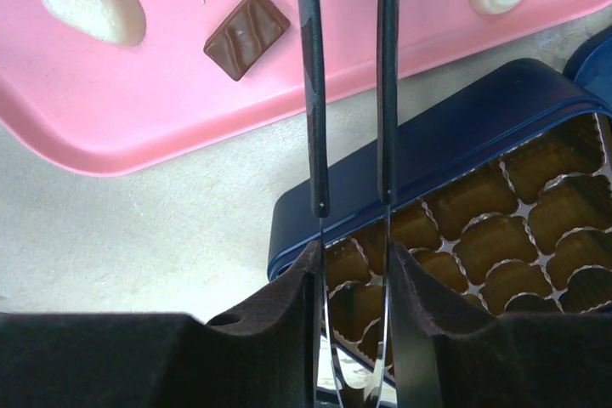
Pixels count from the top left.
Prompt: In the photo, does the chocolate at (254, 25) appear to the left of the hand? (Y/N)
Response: Y

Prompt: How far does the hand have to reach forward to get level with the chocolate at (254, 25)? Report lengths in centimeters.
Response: 7.4cm along the approach axis.

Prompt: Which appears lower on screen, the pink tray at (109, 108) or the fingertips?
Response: In the photo, the fingertips appear lower than the pink tray at (109, 108).

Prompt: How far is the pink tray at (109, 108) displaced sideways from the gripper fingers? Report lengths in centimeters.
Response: That's 12.2cm to the left.

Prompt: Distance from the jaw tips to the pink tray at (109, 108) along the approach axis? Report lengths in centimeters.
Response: Close to 7.0cm.

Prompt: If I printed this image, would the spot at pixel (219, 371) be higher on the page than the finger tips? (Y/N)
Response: N.

